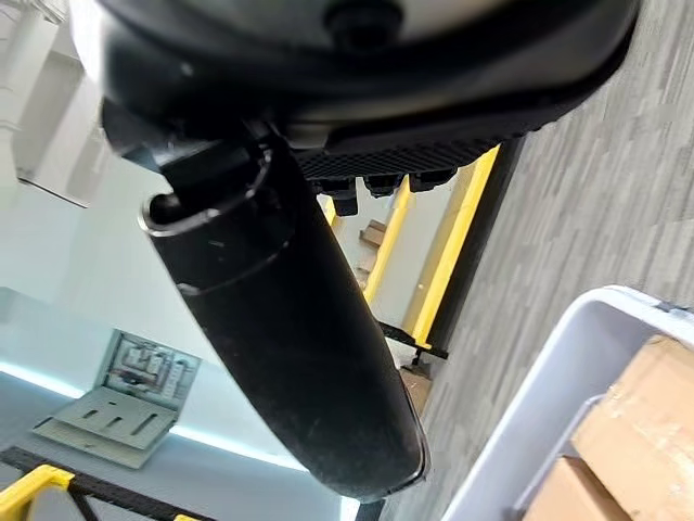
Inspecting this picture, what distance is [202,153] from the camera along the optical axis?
0.05m

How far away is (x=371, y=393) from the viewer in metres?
0.08

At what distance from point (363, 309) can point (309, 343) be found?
1.5cm

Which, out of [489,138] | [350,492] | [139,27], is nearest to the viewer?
[139,27]

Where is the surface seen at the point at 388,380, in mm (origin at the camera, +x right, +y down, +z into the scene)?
(10, 27, 82)

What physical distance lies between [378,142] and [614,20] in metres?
0.04

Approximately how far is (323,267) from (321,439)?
0.144 ft

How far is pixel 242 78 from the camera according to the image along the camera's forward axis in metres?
0.05

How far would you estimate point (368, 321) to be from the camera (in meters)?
0.08

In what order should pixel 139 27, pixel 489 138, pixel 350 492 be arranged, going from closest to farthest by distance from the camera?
pixel 139 27 < pixel 489 138 < pixel 350 492

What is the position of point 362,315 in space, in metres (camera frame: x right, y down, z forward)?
(0.004, 0.010, 0.074)

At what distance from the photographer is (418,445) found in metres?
0.10

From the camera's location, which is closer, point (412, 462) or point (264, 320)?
point (264, 320)

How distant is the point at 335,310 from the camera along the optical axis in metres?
0.07

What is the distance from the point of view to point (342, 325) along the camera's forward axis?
0.07 metres

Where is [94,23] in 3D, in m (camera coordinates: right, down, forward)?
(-0.033, -0.032, 0.041)

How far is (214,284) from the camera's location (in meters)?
0.06

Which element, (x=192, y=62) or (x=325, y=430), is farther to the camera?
(x=325, y=430)

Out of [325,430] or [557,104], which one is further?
[325,430]

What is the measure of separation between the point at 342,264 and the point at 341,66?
0.120ft

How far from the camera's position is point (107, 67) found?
0.151 ft

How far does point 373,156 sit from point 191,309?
0.158 feet
